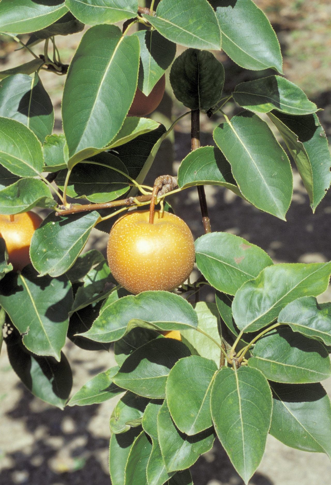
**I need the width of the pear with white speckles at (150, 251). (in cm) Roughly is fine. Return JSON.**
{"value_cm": 7}

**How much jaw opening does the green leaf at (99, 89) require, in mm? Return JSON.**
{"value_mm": 55}

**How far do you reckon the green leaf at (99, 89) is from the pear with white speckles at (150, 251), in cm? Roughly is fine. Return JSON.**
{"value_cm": 14}

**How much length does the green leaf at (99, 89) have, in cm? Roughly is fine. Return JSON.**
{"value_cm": 12}

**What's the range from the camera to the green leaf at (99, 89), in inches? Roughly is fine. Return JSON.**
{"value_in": 22}

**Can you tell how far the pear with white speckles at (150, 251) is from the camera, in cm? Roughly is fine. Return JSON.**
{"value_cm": 59}

